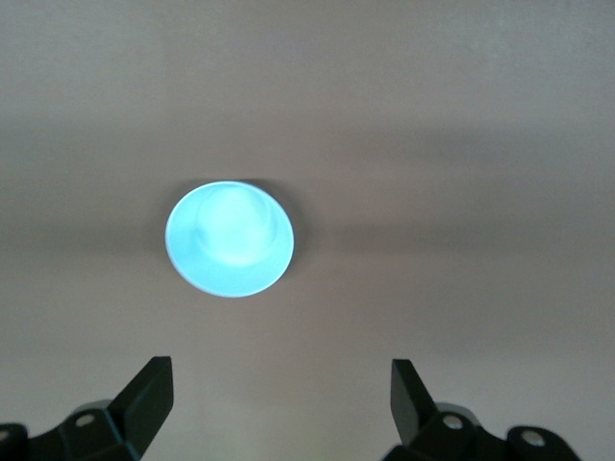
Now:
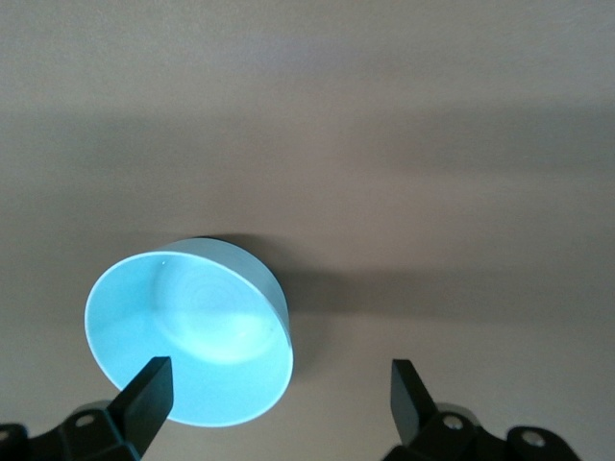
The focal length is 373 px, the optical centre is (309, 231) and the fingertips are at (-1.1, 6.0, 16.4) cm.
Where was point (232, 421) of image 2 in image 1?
[245, 293]
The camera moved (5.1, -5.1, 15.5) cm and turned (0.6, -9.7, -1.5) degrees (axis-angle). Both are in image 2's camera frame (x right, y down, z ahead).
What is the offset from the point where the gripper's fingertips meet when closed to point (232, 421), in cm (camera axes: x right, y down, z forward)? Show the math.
Match in image 1: (245, 293)
Lens distortion: small
With the camera's turn undone = (245, 293) rotated by (-0.6, 9.7, 1.5) degrees = (307, 295)
Parallax in y = 295 - 421 = -126 px
Pixels from centre = 295 - 231 = 64 px
Depth = (focal length × move down - pixels from centre × move ahead) / parallax = (373 × (-5.1) - 64 × 15.5) / (-126) = (-1902.3 - 992) / (-126) = -2894.3 / (-126) = 23.0 cm
Right of the camera = (x - centre x) × depth / focal length = (232 - 309) × 23.0 / 373 = -4.7 cm
Down from the camera = (y - centre y) × depth / focal length = (421 - 231) × 23.0 / 373 = 11.7 cm
From the fingertips = (right, down, depth) - fingertips = (-4.7, 11.7, 23.0) - (-1.1, 6.0, 16.4) = (-3.6, 5.7, 6.6) cm
Between the fingers? no
